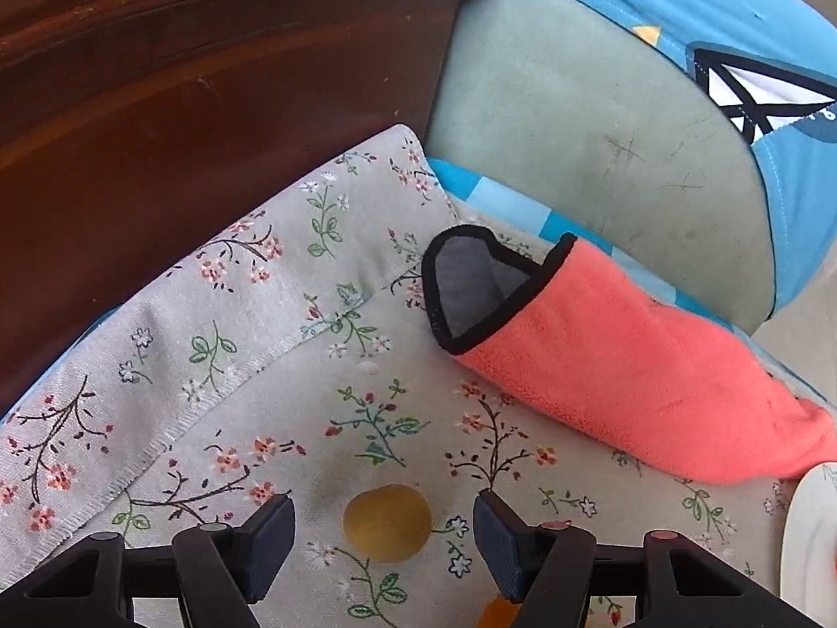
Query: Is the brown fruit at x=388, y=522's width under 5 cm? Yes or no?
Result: Yes
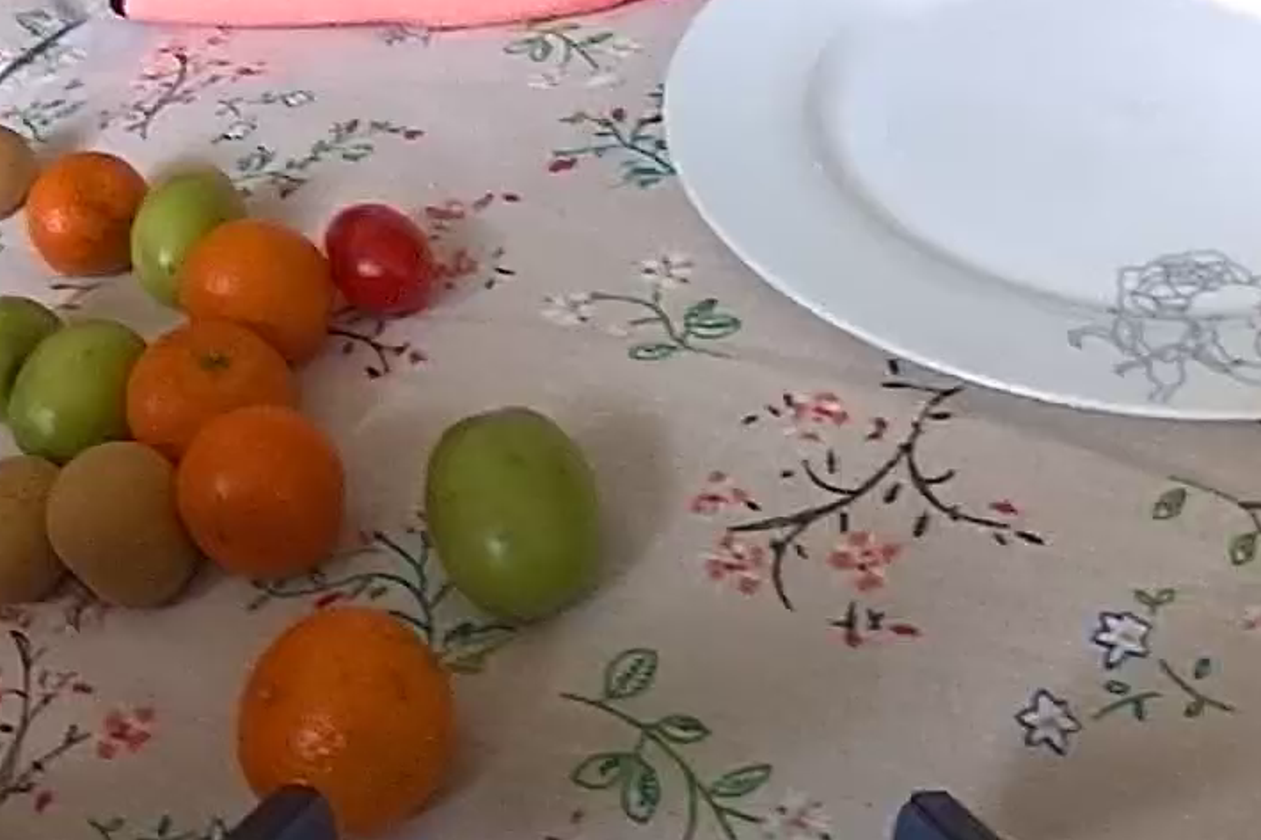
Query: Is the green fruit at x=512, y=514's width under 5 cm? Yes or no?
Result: Yes
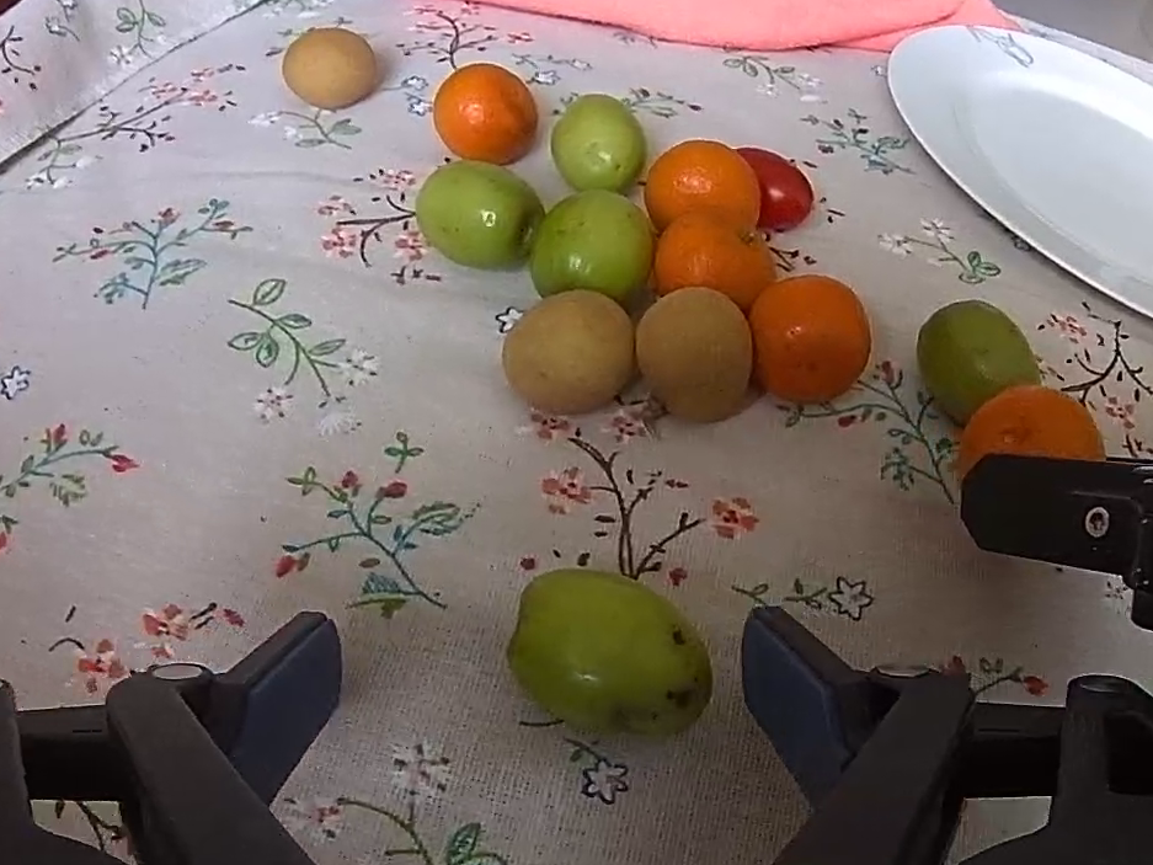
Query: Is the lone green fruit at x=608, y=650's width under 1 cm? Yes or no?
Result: No
